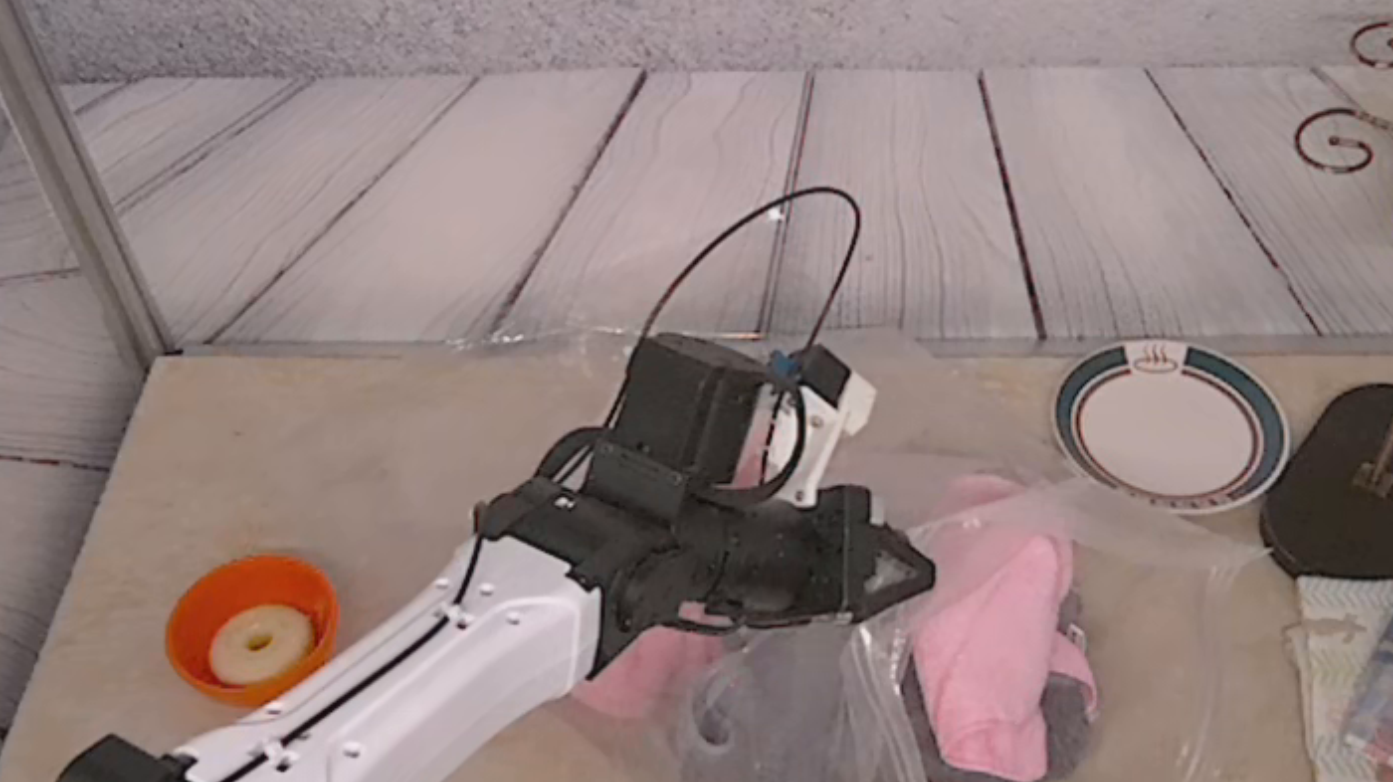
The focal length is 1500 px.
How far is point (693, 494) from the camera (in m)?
0.688
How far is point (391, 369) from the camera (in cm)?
122.9
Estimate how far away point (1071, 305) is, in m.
1.249
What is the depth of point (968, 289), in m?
1.230
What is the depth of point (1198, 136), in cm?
112.9
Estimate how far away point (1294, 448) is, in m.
1.146
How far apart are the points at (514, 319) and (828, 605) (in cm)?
58.6
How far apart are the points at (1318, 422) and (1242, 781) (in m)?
0.321
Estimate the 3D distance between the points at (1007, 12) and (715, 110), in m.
0.223
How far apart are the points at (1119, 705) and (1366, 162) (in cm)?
37.6
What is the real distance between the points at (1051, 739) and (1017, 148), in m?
0.454
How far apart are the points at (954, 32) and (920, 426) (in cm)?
29.9
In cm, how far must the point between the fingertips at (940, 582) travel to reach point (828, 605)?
10.8
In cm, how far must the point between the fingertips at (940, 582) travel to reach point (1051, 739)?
17.2
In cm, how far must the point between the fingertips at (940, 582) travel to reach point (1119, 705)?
23.3
